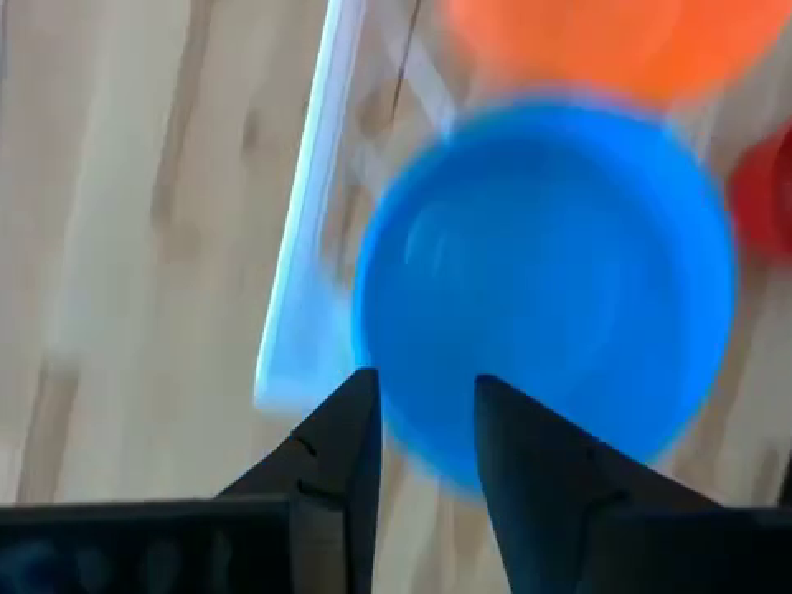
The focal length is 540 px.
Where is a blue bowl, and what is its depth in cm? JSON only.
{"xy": [548, 266], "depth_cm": 19.1}
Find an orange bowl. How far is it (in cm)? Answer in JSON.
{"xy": [657, 50], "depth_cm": 18.8}
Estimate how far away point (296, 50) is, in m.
0.32
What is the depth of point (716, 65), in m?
0.16
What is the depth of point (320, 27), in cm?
32.3
